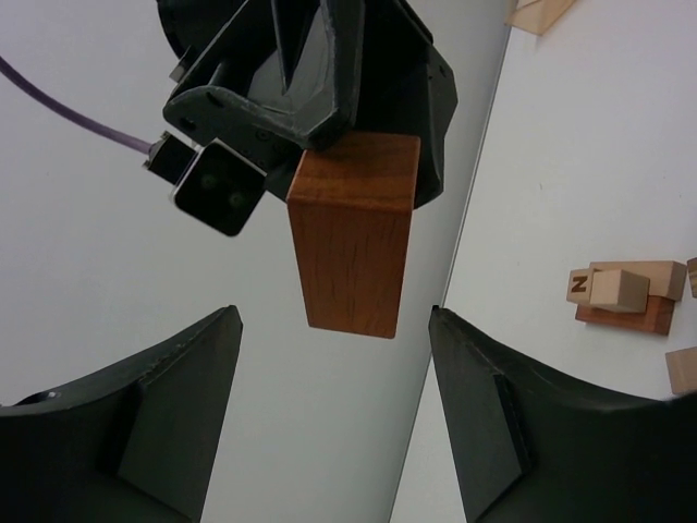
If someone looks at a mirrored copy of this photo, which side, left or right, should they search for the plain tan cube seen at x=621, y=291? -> left
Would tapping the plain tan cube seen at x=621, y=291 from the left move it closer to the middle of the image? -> no
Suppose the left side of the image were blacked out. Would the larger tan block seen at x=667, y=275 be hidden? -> no
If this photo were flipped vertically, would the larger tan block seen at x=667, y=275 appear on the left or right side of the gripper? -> right
